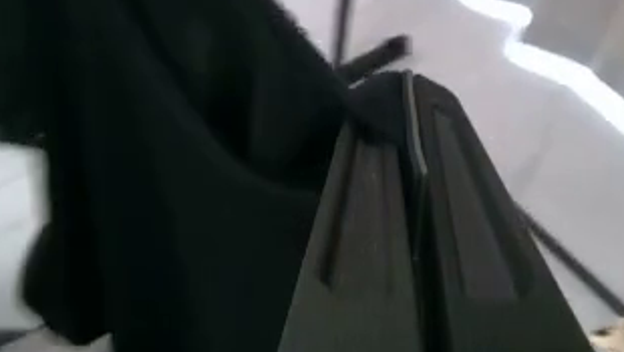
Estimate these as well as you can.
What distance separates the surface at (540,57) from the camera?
1374 millimeters.

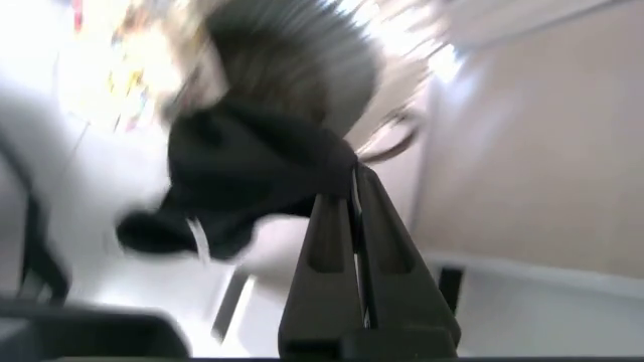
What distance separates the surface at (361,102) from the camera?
695 millimeters.

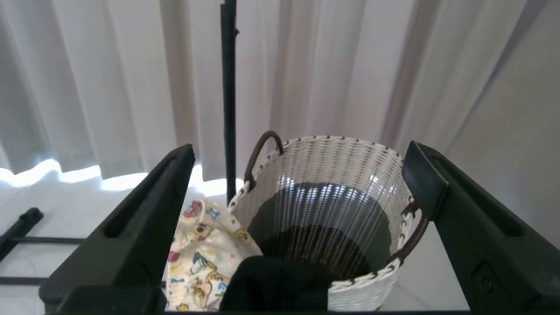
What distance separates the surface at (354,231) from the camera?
819 millimeters.

